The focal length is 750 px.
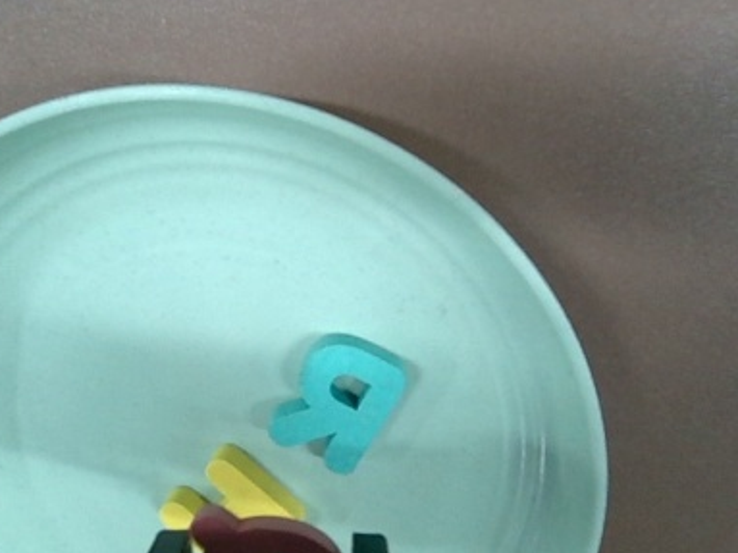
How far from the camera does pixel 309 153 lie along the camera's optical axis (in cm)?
17.1

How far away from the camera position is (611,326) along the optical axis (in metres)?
0.19

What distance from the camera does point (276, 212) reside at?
0.602 ft

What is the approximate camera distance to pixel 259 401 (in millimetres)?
201

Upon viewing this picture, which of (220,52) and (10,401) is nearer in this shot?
(220,52)

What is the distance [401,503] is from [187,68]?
12.8 centimetres

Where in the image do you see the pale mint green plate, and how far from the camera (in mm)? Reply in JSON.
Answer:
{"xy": [2, 326], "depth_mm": 196}

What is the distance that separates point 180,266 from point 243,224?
0.02 m

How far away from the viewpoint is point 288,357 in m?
0.20

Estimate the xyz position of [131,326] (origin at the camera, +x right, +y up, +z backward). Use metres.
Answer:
(-0.064, -0.013, -0.196)

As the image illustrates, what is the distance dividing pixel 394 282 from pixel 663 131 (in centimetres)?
7.2

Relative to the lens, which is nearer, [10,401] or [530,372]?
[530,372]

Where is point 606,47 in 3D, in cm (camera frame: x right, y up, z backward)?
(5.3, 5.1, -17.4)

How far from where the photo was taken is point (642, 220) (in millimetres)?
186

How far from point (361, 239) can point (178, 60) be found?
61mm

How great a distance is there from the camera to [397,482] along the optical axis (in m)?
0.20

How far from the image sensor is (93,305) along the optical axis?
0.19 metres

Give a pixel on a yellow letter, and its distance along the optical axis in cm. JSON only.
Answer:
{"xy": [243, 482], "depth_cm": 20.0}
